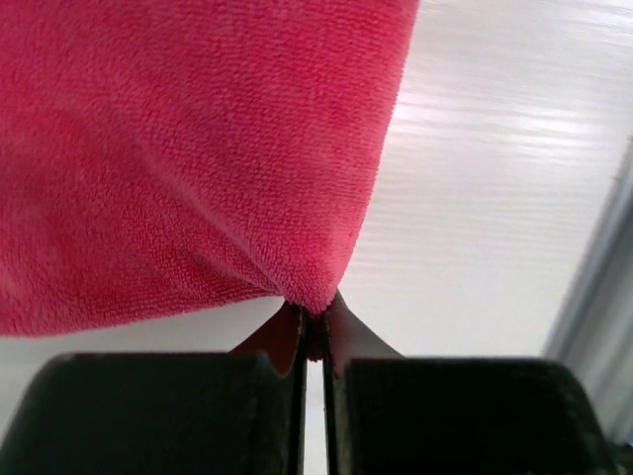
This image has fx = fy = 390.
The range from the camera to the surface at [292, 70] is 0.108 meters.
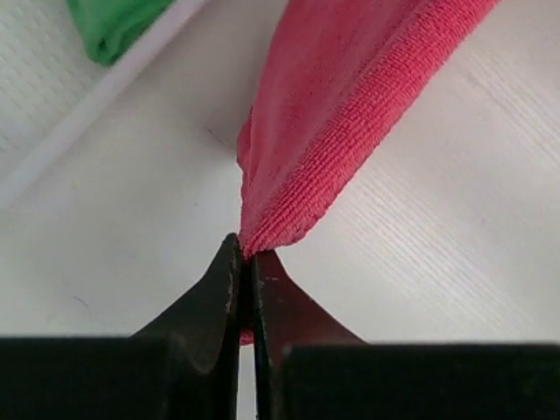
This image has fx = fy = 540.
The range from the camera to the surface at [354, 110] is 0.121 meters.
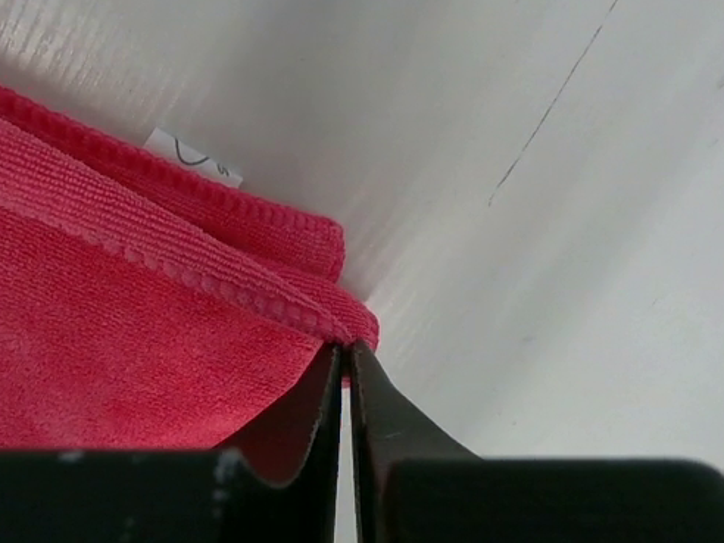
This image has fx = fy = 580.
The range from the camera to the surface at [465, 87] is 0.159 meters.
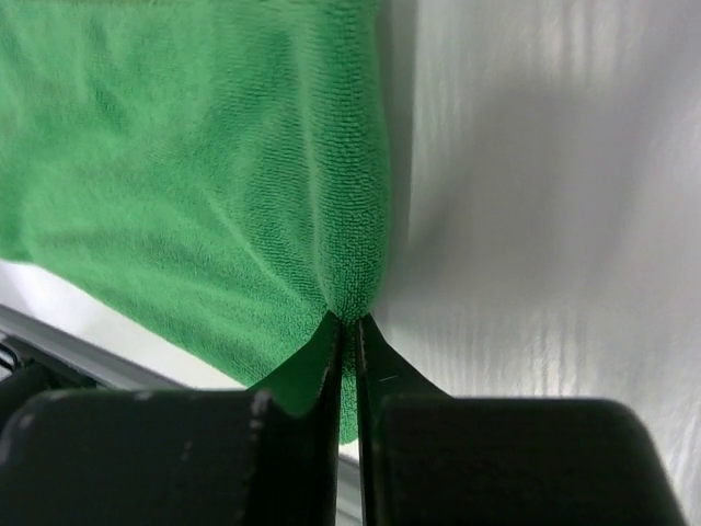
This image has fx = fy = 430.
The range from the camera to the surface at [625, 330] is 0.114 meters.
